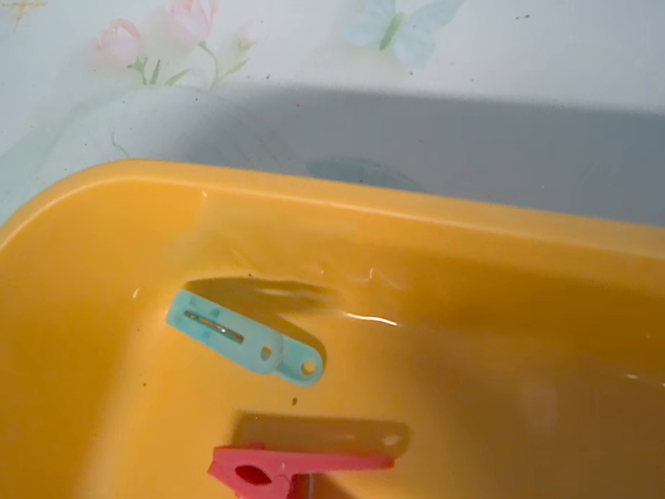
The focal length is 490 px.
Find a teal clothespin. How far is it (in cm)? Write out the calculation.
Location: (244, 341)
Opposite edges: (170, 307), (320, 376)
Size in pixels = sqrt((320 - 170)^2 + (376 - 307)^2) = 165 px
True size ≈ 5.6 cm
Distance from the camera = focal length * true size / size in pixels = 490 * 5.6 / 165 = 16.6 cm
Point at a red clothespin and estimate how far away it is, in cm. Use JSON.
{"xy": [262, 473], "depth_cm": 15.2}
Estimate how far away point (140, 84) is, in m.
0.223
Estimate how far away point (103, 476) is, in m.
0.170
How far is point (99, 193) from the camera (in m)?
0.127
